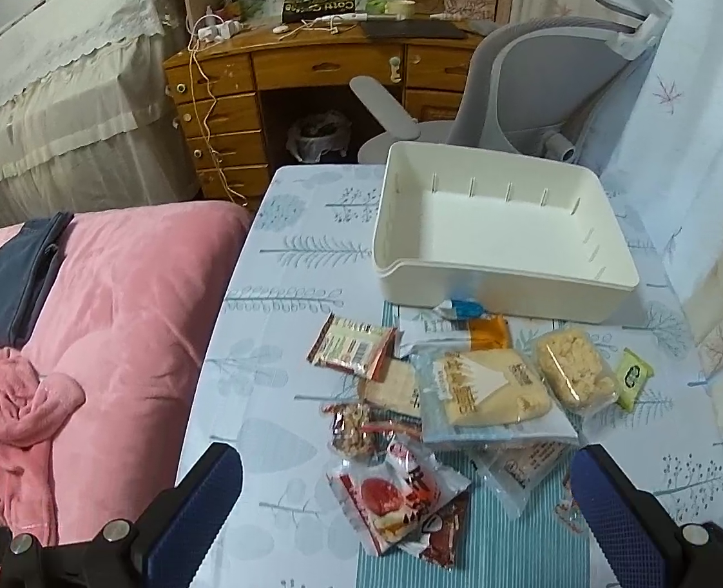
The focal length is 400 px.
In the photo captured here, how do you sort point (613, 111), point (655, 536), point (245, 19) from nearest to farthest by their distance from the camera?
point (655, 536), point (613, 111), point (245, 19)

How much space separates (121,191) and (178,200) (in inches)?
10.75

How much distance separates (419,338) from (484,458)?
152mm

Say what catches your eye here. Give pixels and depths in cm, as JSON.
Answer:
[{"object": "wooden desk", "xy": [287, 66], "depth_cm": 114.7}, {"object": "grey office chair", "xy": [539, 73], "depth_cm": 57.4}, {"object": "table", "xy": [274, 363], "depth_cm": 44.4}, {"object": "pink-covered bed", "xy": [100, 311], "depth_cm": 69.5}, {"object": "teal striped runner", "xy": [468, 582], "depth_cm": 28.4}, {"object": "small green packet", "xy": [632, 376], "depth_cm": 38.5}]

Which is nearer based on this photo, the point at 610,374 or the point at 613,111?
the point at 610,374

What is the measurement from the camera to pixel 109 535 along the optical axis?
2.47 inches

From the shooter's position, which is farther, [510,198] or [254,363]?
[510,198]

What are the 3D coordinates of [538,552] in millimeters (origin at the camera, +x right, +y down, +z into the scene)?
(167, 247, 294)

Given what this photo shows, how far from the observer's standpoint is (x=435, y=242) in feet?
1.798

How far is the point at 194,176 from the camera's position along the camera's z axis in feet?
5.388

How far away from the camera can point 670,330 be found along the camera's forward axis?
0.438 metres

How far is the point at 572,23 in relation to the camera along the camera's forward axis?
0.421 m

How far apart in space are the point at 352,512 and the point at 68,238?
1.007m

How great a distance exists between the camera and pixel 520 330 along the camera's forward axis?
17.84 inches

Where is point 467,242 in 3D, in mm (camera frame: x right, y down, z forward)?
(149, -76, 548)

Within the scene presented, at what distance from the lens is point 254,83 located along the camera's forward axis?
3.922 feet

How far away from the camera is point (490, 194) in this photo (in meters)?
0.600

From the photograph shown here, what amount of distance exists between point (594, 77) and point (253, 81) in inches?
41.14
